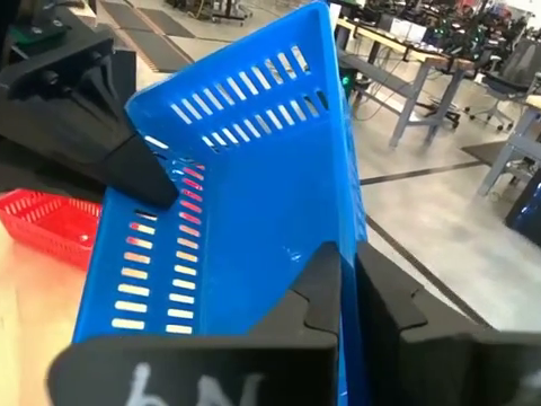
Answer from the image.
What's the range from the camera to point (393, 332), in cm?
Around 6 cm.

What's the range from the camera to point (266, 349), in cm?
Around 4 cm.

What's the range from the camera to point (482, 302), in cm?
Around 175 cm.

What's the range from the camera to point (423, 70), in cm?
Around 294 cm.

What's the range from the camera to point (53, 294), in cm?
Around 45 cm.

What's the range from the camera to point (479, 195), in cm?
Around 273 cm.

